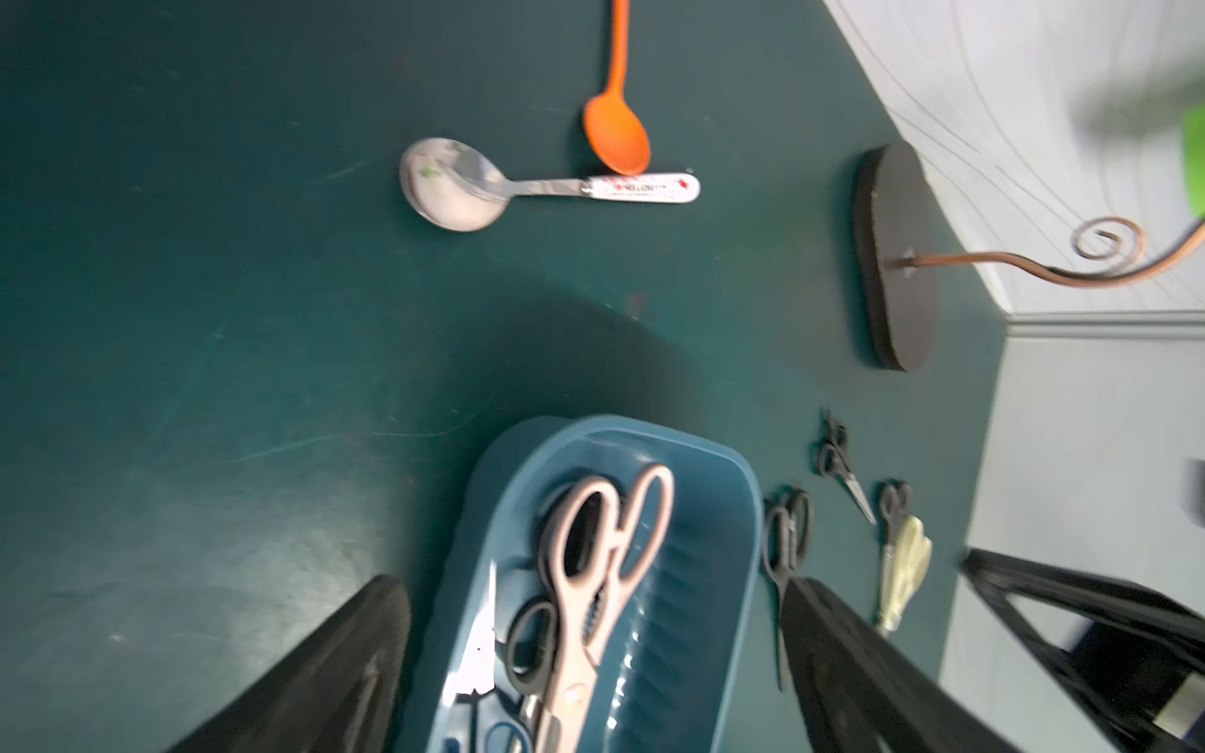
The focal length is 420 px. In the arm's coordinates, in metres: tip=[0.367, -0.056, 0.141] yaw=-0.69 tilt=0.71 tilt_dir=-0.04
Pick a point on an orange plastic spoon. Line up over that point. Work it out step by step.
Orange plastic spoon: at (617, 134)
Spot straight below the gripper: (495, 510)
Error right in the picture ≈ 0.091 m
Error up in the picture ≈ 0.159 m
Picture right, in the arm's axes = (cos(yaw), sin(yaw)) = (cos(-0.69), sin(-0.69)) = (0.771, -0.637)
Picture up, in the arm's axes = (-sin(yaw), cos(yaw)) = (0.637, 0.771)
Move = error right × picture right + error up × picture up = 0.091 × (0.771, -0.637) + 0.159 × (0.637, 0.771) = (0.171, 0.065) m
Goal = tip + move = (0.367, -0.056) + (0.171, 0.065) = (0.538, 0.009) m
Distance to move = √(0.171² + 0.065²) = 0.183 m
Lined up to begin with (within 0.02 m)? 0.183 ≥ 0.02, so no
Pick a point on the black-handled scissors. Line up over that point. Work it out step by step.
Black-handled scissors: at (788, 516)
Spot straight below the gripper: (495, 510)
Error right in the picture ≈ 0.271 m
Error up in the picture ≈ -0.083 m
Picture right, in the arm's axes = (cos(yaw), sin(yaw)) = (cos(-0.69), sin(-0.69)) = (0.771, -0.637)
Picture up, in the arm's axes = (-sin(yaw), cos(yaw)) = (0.637, 0.771)
Move = error right × picture right + error up × picture up = 0.271 × (0.771, -0.637) + (-0.083) × (0.637, 0.771) = (0.156, -0.237) m
Goal = tip + move = (0.367, -0.056) + (0.156, -0.237) = (0.523, -0.293) m
Distance to move = √(0.156² + (-0.237)²) = 0.284 m
Lined up to begin with (within 0.02 m)? 0.284 ≥ 0.02, so no
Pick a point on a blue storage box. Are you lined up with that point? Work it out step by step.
Blue storage box: at (667, 670)
Spot straight below the gripper: (495, 510)
Error right in the picture ≈ 0.118 m
Error up in the picture ≈ -0.130 m
Picture right, in the arm's axes = (cos(yaw), sin(yaw)) = (cos(-0.69), sin(-0.69)) = (0.771, -0.637)
Picture up, in the arm's axes = (-sin(yaw), cos(yaw)) = (0.637, 0.771)
Move = error right × picture right + error up × picture up = 0.118 × (0.771, -0.637) + (-0.130) × (0.637, 0.771) = (0.008, -0.175) m
Goal = tip + move = (0.367, -0.056) + (0.008, -0.175) = (0.375, -0.231) m
Distance to move = √(0.008² + (-0.175)²) = 0.175 m
Lined up (within 0.02 m)? 0.175 ≥ 0.02, so no
